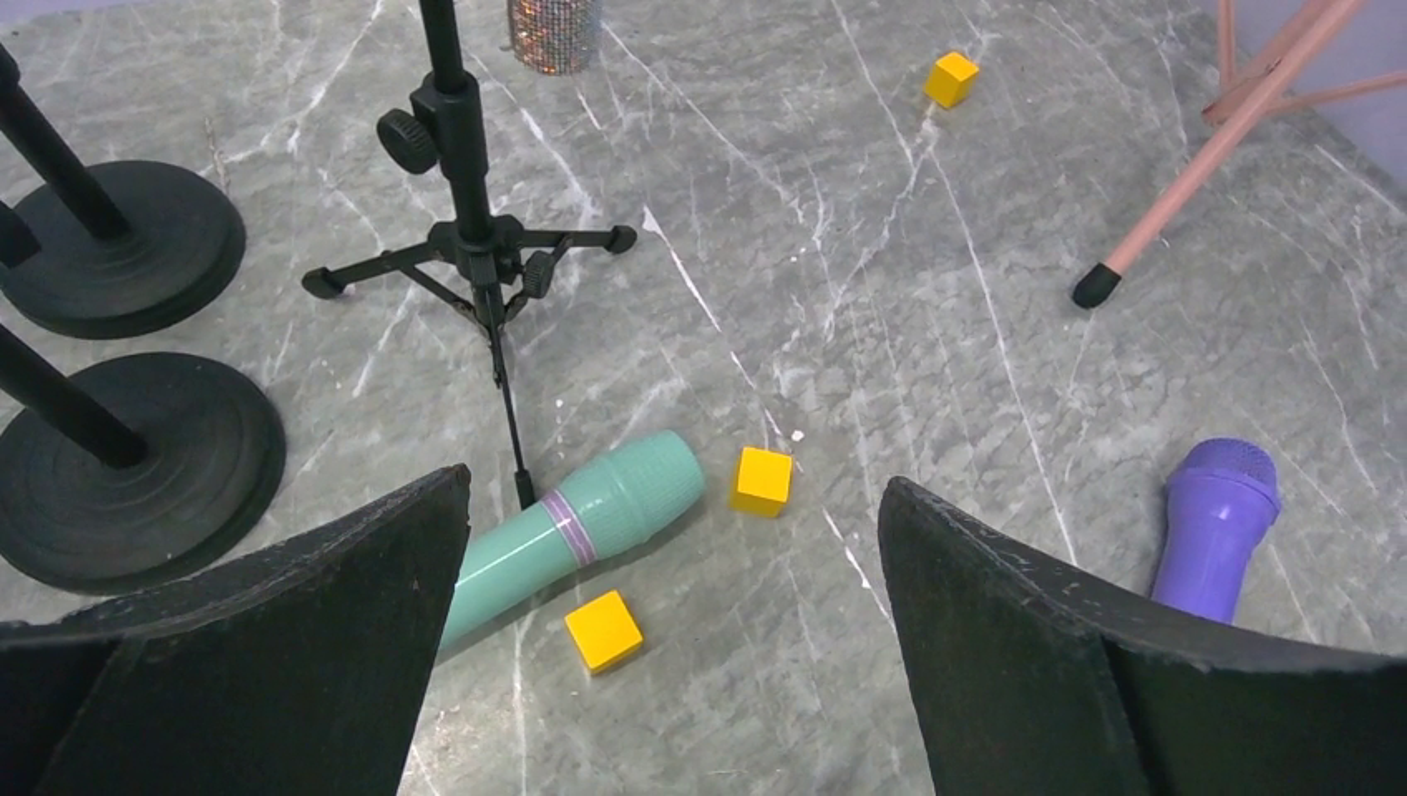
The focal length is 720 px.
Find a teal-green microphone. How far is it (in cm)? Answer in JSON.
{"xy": [637, 485], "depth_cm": 31.7}
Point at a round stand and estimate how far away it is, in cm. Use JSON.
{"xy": [95, 289], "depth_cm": 35.1}
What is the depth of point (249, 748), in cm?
7.8
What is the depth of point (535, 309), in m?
0.40
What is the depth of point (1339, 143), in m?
0.60
